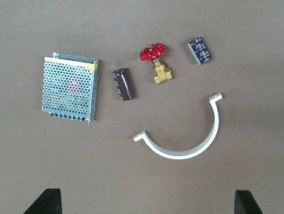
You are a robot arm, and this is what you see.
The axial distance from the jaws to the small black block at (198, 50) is 40.2 cm.
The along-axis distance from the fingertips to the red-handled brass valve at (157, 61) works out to 41.1 cm.
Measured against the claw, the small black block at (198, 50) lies right.
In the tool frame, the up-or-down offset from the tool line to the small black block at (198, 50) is 11.0 cm up.
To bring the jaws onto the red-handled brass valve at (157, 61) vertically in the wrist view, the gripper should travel 9.0 cm up.
